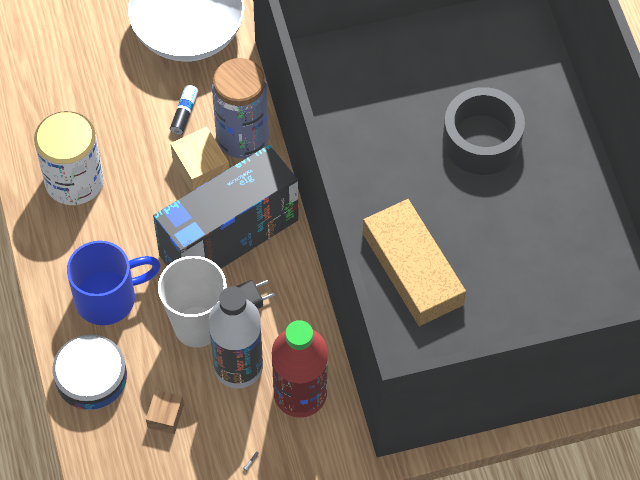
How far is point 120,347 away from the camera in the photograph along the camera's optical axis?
7.437 feet

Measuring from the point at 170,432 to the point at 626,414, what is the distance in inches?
21.07

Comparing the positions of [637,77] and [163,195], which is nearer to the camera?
[637,77]

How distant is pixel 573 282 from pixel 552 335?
284 millimetres

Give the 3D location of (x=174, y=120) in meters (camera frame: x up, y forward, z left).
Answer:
(0.151, 2.398, 0.184)

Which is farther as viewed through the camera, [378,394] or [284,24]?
[284,24]

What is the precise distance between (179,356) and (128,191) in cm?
23.7

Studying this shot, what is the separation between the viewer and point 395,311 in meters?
2.287

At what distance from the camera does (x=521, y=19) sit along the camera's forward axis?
2489mm

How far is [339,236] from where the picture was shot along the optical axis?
2.089 m

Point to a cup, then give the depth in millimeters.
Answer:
(191, 295), 2266 millimeters

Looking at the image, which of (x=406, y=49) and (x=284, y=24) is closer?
(x=284, y=24)

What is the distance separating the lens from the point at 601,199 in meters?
2.361

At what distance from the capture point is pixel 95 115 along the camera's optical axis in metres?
2.421

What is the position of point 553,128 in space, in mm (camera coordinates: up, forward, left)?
(142, 2410, -297)

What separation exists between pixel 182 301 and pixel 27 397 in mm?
791

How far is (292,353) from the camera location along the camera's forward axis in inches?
82.96

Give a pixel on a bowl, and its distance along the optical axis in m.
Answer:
[185, 26], 2.481 m

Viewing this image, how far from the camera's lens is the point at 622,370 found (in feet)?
7.085
